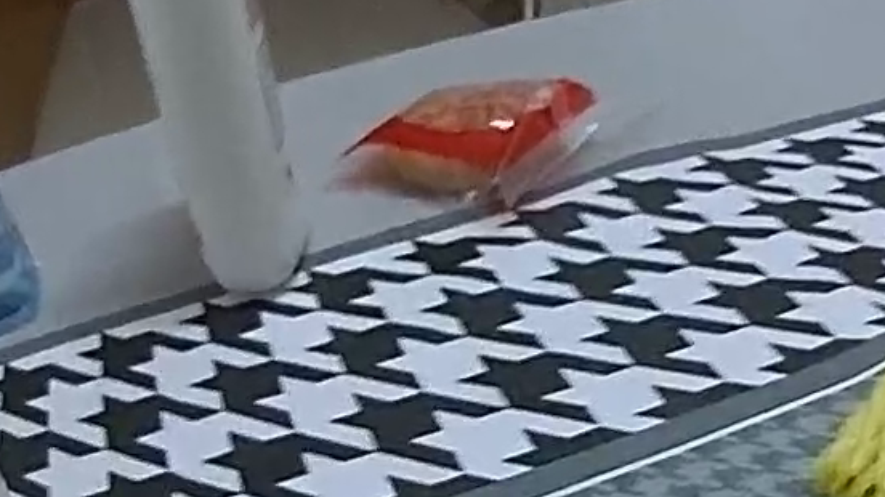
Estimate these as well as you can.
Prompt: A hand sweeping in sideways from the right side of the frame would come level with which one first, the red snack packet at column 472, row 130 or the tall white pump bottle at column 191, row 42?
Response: the red snack packet

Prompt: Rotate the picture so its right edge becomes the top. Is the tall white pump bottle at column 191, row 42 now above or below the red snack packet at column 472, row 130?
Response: below

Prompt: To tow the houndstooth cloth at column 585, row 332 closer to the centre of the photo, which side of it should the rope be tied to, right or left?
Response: left

